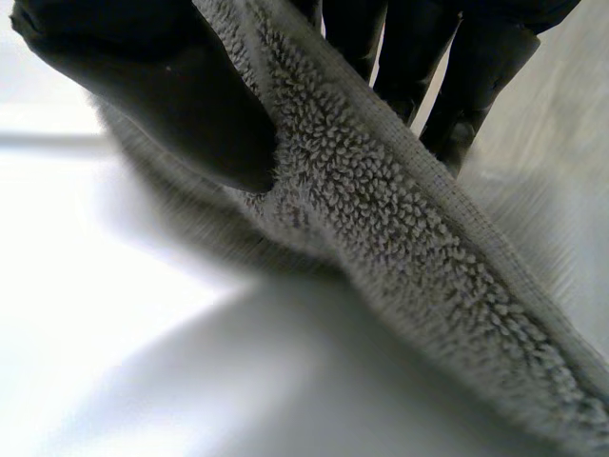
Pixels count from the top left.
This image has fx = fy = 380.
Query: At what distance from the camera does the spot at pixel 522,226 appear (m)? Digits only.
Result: 0.584
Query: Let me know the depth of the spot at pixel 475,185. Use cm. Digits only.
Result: 62.1
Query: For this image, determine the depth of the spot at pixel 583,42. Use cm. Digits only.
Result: 50.0
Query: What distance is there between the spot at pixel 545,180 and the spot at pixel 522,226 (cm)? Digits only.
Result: 7.6
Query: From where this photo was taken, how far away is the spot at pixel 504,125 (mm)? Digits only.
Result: 580
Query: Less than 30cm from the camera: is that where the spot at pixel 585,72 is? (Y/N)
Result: N
